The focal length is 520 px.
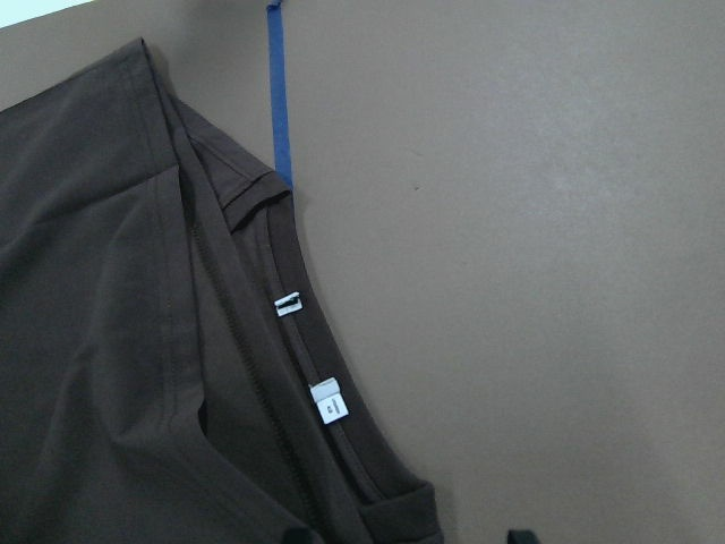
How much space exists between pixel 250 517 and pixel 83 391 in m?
0.118

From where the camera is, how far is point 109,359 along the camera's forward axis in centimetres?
27.9

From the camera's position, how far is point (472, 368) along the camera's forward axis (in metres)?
0.243

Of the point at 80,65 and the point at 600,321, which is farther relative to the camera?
the point at 80,65

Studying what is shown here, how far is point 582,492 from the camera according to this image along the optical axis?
8.50 inches

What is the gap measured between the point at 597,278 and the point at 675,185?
6.3 centimetres

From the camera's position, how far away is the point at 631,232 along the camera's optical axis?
25.1 centimetres

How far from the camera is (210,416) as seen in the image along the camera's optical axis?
26.0cm

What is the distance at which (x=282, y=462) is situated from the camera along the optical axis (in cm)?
24.4

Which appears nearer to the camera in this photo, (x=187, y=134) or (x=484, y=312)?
(x=484, y=312)

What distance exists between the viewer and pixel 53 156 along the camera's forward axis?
345mm

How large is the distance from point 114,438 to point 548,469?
206mm

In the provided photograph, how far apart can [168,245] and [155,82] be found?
0.412 ft

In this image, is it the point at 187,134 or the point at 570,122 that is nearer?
the point at 570,122

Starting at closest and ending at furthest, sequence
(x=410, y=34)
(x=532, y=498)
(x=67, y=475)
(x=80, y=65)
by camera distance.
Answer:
(x=532, y=498) → (x=67, y=475) → (x=410, y=34) → (x=80, y=65)

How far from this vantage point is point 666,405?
22.1 centimetres

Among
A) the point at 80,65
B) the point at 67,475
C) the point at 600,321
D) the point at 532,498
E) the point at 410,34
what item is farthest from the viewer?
the point at 80,65

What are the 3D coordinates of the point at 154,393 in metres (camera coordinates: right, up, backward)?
(-0.107, -0.063, -0.267)

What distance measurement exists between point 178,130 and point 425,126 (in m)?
0.155

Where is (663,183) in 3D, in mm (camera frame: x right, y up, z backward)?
(147, 43, -257)

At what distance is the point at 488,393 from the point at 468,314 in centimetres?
3.8

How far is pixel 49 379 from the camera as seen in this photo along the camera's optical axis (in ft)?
0.931

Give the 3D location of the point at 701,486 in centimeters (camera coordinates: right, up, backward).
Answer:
(13.4, -8.6, -20.7)
